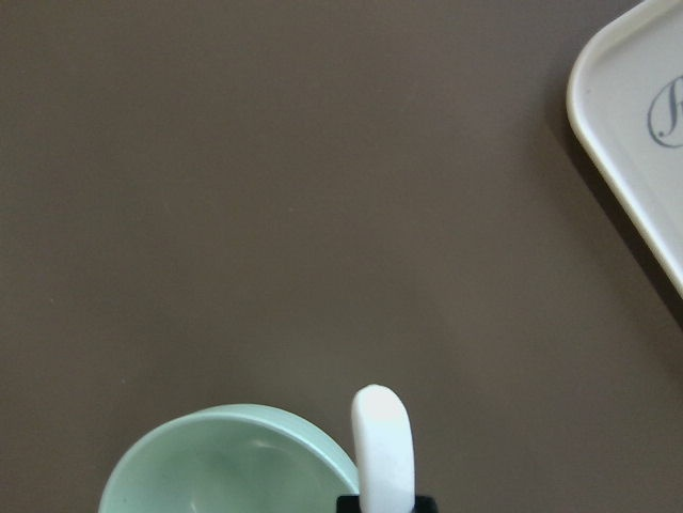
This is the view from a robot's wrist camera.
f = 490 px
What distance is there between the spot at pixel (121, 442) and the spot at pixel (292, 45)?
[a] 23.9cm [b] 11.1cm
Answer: [a] 23.9cm
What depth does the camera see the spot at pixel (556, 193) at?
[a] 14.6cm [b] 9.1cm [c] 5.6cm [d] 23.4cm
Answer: [d] 23.4cm
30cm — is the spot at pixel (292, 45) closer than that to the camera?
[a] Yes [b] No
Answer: [a] Yes
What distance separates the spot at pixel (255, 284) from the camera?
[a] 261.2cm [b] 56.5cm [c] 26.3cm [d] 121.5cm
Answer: [c] 26.3cm
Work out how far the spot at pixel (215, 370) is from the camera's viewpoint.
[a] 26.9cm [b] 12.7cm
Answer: [a] 26.9cm
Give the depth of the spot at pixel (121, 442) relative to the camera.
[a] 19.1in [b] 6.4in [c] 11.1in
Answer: [c] 11.1in
